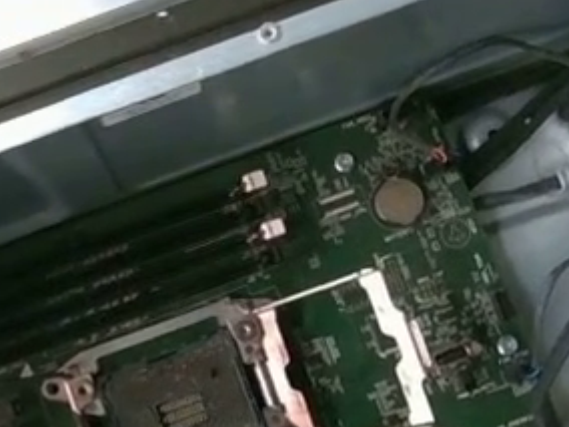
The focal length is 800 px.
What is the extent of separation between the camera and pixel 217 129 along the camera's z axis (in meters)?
0.287

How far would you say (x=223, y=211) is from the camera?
33.1 cm

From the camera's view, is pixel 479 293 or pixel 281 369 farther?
pixel 479 293

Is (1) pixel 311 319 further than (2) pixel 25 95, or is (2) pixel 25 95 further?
(1) pixel 311 319

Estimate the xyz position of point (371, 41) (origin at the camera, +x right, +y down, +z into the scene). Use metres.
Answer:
(0.026, -0.053, 0.255)

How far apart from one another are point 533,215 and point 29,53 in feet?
0.776

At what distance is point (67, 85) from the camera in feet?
0.604

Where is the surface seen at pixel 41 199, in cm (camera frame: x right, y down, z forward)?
(-9.0, -0.5, 28.8)

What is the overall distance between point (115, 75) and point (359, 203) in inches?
6.78

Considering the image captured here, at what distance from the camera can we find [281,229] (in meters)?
0.318

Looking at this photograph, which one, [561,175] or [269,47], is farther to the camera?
[561,175]

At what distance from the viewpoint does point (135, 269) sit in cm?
32.5

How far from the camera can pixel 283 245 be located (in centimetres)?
33.2

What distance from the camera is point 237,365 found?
0.320 meters

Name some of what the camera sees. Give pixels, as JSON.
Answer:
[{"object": "cpu cover", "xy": [411, 359]}]

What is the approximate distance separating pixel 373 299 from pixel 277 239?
4.7 centimetres

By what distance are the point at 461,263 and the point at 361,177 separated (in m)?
0.055

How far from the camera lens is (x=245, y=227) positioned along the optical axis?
1.080ft
